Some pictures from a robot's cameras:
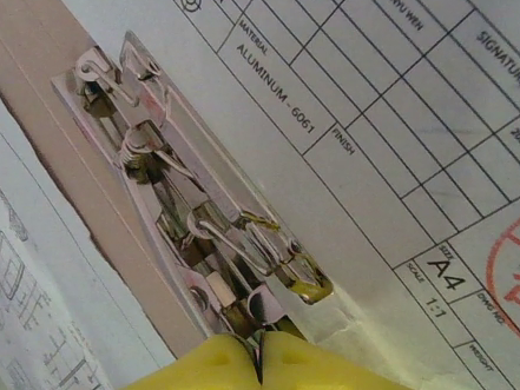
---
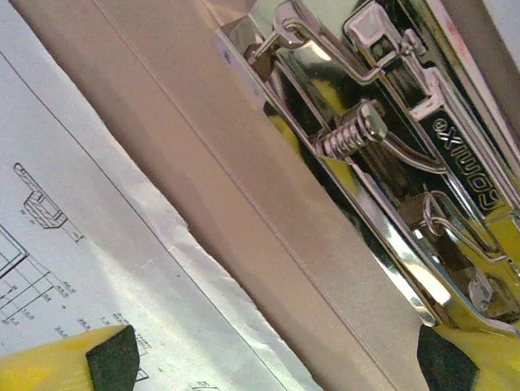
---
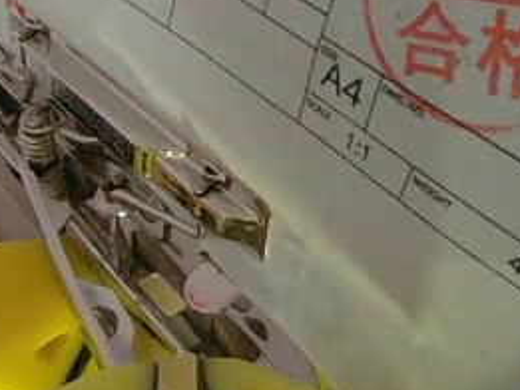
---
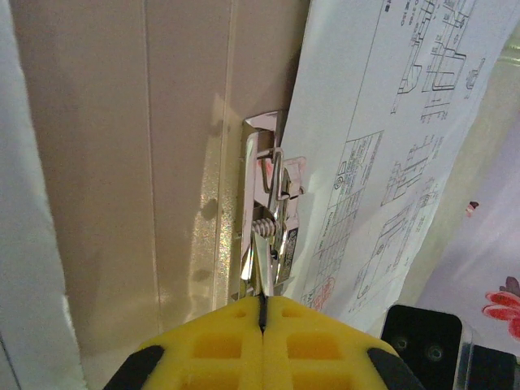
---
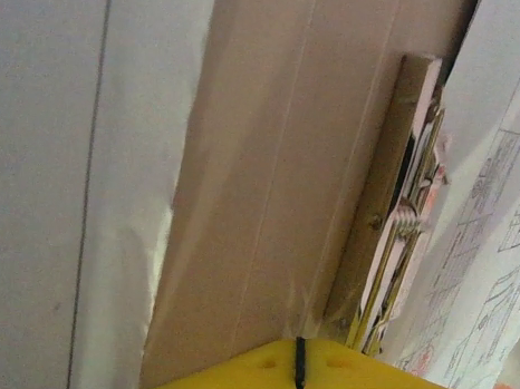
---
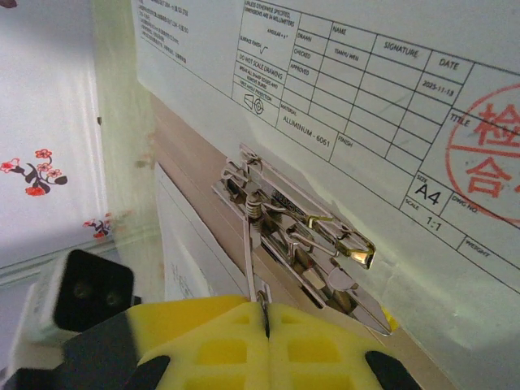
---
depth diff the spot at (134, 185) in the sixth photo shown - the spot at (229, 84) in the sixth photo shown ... 23cm
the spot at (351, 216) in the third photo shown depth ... 8cm
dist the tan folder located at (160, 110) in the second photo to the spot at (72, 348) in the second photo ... 6cm
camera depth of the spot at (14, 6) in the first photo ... 11cm
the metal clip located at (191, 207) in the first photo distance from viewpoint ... 9cm
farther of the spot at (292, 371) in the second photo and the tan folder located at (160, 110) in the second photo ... the spot at (292, 371) in the second photo
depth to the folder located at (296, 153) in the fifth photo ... 7cm
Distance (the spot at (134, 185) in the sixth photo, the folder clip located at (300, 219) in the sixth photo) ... 30cm
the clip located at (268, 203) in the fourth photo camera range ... 10cm
